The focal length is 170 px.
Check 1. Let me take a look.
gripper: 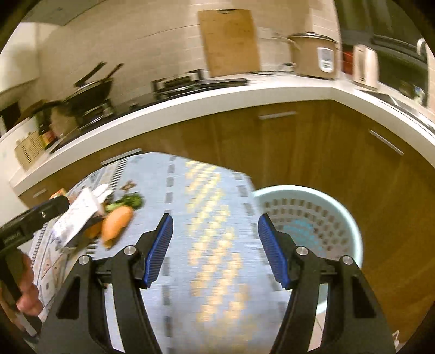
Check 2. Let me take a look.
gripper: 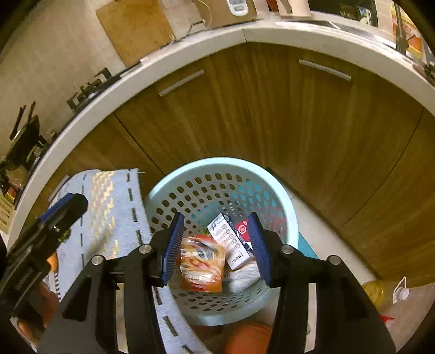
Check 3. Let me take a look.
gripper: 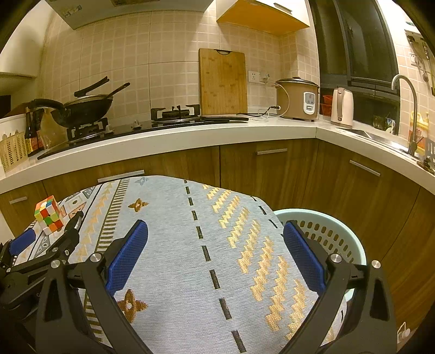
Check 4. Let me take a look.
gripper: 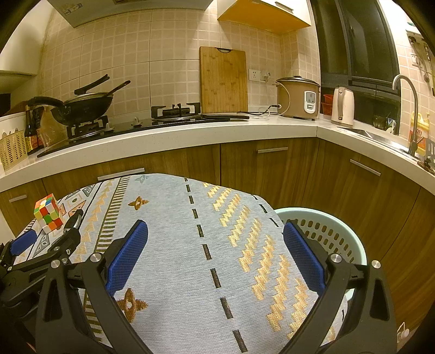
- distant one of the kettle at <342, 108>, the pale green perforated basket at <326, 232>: The kettle.
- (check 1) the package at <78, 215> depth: 8 inches.
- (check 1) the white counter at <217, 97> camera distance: 16 inches.
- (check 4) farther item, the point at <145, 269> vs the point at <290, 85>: The point at <290, 85>.
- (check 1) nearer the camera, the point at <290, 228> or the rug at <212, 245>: The rug at <212, 245>.
